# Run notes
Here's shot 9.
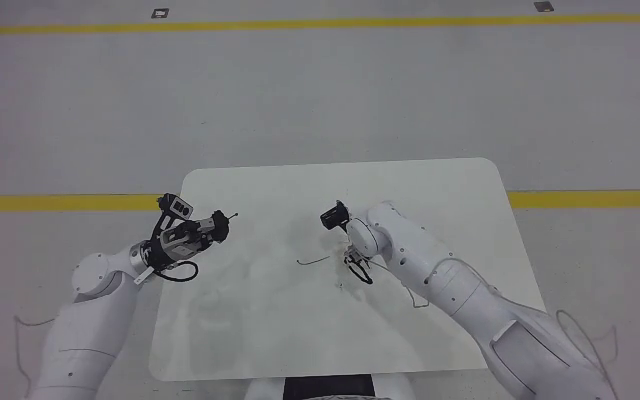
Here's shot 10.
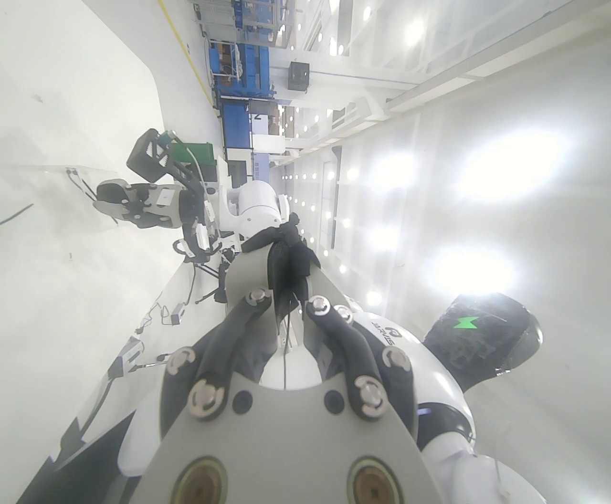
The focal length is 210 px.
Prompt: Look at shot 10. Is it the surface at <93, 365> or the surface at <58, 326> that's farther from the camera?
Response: The surface at <93, 365>.

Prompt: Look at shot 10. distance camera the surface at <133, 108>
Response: ~0.518 m.

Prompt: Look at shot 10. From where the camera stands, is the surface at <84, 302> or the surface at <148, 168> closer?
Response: The surface at <148, 168>.

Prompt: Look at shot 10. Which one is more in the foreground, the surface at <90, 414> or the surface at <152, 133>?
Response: The surface at <152, 133>.

